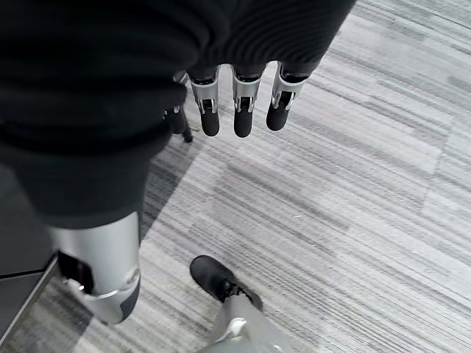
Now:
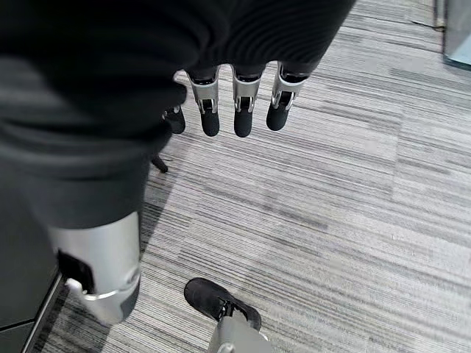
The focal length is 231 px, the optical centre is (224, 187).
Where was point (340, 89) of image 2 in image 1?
[392, 87]
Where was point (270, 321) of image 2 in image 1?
[271, 310]
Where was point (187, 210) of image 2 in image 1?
[205, 185]
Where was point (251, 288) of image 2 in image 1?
[258, 275]
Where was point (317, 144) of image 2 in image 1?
[356, 141]
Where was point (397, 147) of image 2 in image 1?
[438, 160]
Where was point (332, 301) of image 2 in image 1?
[337, 302]
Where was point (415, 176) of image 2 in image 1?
[449, 194]
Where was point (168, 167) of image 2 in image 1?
[194, 137]
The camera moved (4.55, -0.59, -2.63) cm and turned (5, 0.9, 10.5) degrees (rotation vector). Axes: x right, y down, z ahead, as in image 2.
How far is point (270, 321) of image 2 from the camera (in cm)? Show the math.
In image 1: (271, 310)
Lens distortion: small
Corrected for the turn = (271, 310) rotated by (-5, -0.9, -10.5) degrees = (294, 325)
Parallax in x = 294 - 270 = 24 px
Pixels from centre = 294 - 224 = 70 px
Depth = (focal length · move right - pixels from centre · move ahead) / parallax = (231 · 4.55 - 70 · (-2.63)) / 24 = (1051.05 - (-184.1)) / 24 = 1235.15 / 24 = 51.5 cm
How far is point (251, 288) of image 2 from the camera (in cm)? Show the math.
In image 1: (258, 275)
Lens distortion: small
Corrected for the turn = (258, 275) rotated by (-5, -0.9, -10.5) degrees = (273, 291)
Parallax in x = 273 - 251 = 22 px
Pixels from centre = 273 - 224 = 49 px
Depth = (focal length · move right - pixels from centre · move ahead) / parallax = (231 · 4.55 - 49 · (-2.63)) / 22 = (1051.05 - (-128.87)) / 22 = 1179.92 / 22 = 53.6 cm
